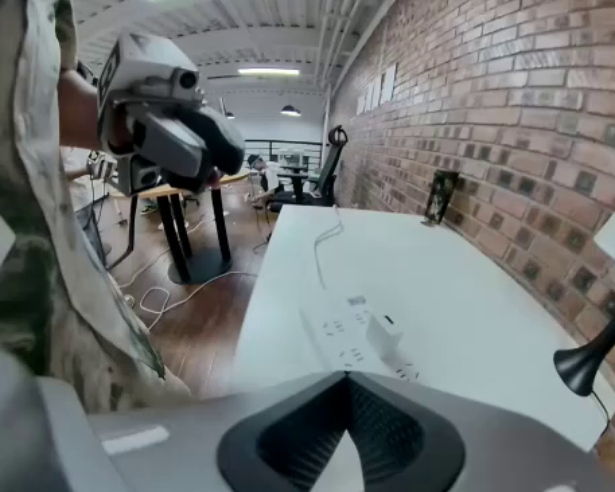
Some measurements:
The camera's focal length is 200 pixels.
Which is farther out, pixel (275, 364) or pixel (421, 307)? Tell me briefly.
Depth comparison of pixel (275, 364) and pixel (421, 307): the farther is pixel (421, 307).
Report the depth value at pixel (207, 270). Tell me briefly.
Pixel (207, 270) is at a depth of 1.723 meters.
Depth estimate for pixel (493, 401), please. Tell me briefly.
Pixel (493, 401) appears at a camera distance of 0.126 meters.
From pixel (444, 116), how far is pixel (493, 401)? Tell me briefly.
Pixel (493, 401) lies at a distance from pixel (444, 116) of about 0.939 meters.
Which is the more faraway one, pixel (444, 116) or pixel (272, 125)? Tell me briefly.
Given pixel (444, 116) and pixel (272, 125), the farther one from the lens is pixel (272, 125).
